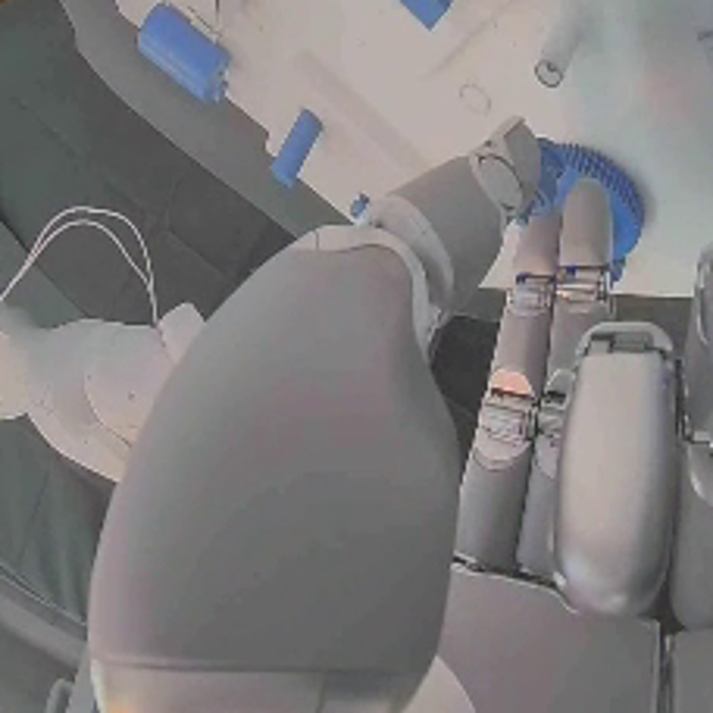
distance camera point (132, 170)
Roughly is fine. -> Its depth is about 124 centimeters.
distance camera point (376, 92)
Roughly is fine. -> Its depth is about 20 centimeters.
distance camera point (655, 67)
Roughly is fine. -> Its depth is about 9 centimeters.
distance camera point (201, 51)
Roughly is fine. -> Its depth is about 25 centimeters.
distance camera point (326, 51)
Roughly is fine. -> Its depth is about 19 centimeters.
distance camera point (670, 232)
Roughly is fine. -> Its depth is about 15 centimeters.
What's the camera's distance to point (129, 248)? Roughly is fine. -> 122 centimeters from the camera.
